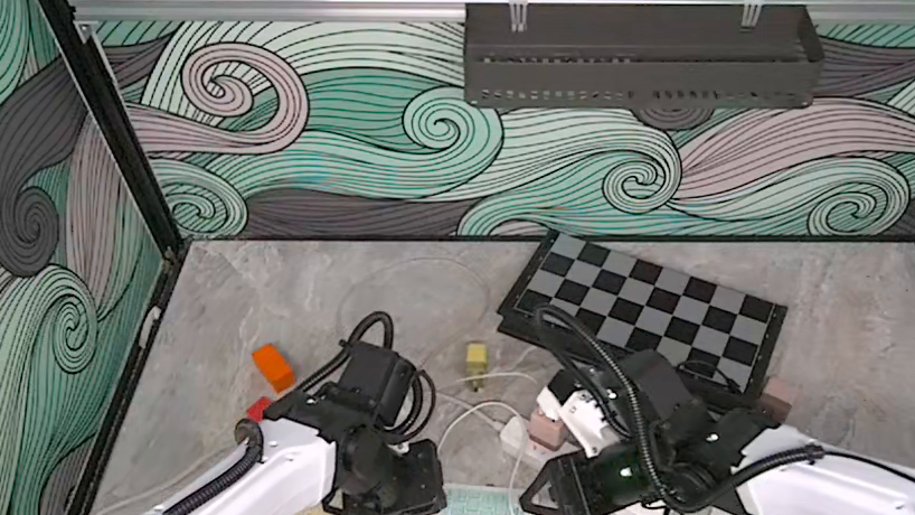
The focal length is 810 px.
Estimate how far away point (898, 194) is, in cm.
123.5
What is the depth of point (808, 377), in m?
1.082
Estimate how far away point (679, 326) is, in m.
1.086
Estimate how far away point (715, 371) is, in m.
1.034
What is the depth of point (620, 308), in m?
1.105
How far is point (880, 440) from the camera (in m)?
1.024
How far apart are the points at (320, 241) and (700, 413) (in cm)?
73.7
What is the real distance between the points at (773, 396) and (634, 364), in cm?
37.7
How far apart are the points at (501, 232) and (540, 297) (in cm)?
18.6
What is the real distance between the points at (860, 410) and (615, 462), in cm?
45.3
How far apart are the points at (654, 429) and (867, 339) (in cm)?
56.2
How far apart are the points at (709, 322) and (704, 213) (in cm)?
23.2
